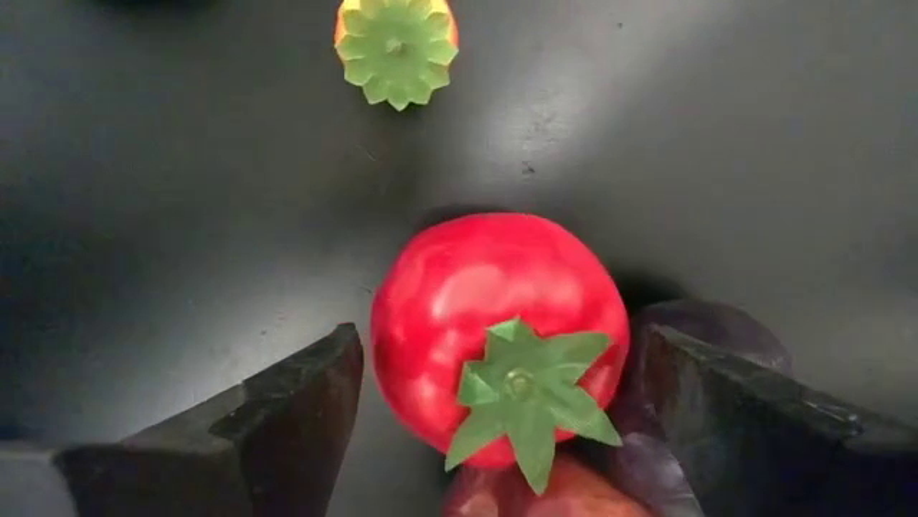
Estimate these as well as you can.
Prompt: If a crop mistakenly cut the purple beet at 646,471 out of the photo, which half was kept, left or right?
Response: Left.

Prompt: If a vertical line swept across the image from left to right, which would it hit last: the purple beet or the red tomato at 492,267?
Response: The purple beet.

